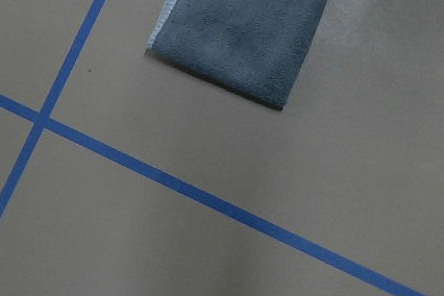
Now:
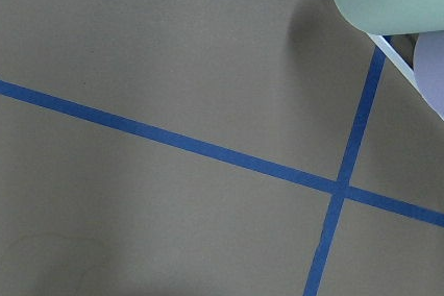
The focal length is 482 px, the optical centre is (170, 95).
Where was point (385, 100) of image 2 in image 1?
out of view
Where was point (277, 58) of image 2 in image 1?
out of view
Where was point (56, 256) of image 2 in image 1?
out of view
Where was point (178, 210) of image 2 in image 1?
out of view
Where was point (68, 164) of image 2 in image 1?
[231, 266]
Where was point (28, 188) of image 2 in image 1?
[192, 283]
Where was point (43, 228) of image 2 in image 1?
out of view
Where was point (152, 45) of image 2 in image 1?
[323, 165]
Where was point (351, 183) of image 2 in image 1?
out of view
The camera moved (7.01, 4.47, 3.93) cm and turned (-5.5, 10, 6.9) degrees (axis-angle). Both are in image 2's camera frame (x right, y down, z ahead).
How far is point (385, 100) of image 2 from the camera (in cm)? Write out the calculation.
Same point in image 1: out of view, so can't triangulate
Depth ≈ 36.4 cm
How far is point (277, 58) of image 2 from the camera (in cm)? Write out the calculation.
Same point in image 1: out of view, so can't triangulate
Depth ≈ 36.4 cm
